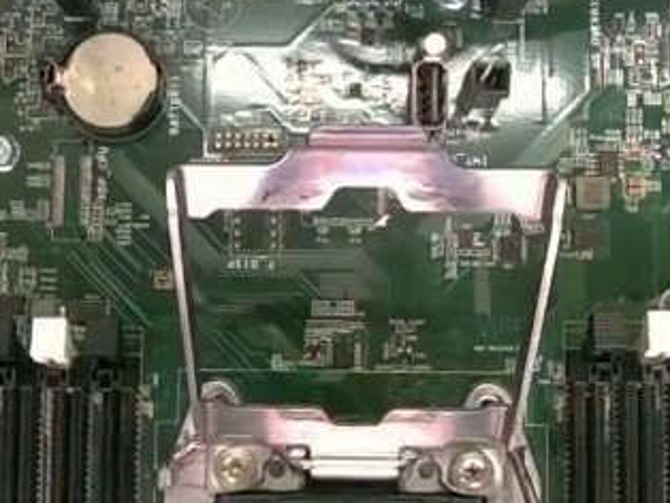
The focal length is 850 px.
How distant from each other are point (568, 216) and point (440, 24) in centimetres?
4.9

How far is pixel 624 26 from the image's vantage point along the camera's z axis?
0.184 m

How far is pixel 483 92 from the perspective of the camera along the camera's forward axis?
17.5 cm

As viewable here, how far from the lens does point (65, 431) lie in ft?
0.550

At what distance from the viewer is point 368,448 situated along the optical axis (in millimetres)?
165

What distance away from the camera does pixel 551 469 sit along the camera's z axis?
0.554ft

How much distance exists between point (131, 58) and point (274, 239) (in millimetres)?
47

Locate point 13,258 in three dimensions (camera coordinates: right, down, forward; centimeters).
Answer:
(-6.7, 0.2, 17.5)

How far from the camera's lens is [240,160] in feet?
0.585

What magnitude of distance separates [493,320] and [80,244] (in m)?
0.087

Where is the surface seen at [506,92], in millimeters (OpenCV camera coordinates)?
(35, -32, 176)

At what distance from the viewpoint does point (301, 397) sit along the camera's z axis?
6.75 inches

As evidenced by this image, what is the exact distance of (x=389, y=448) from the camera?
165 mm

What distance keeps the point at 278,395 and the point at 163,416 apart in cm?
2.4
